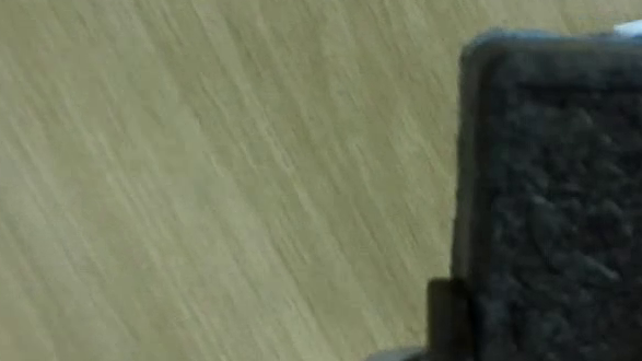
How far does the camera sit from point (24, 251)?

12.9 in

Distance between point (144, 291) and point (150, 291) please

0.1 in

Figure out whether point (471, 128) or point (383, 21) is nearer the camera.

point (471, 128)

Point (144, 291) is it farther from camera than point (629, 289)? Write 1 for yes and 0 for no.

1

